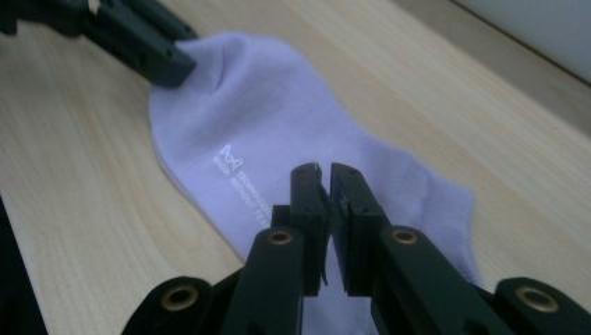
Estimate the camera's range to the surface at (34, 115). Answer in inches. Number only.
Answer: 6.6
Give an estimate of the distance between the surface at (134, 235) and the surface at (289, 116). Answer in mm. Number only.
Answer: 92
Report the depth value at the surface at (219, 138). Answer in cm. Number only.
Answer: 15.3
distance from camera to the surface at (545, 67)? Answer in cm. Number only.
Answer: 17.1
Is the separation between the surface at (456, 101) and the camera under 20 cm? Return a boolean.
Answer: true
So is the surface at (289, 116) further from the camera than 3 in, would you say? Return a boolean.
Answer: true
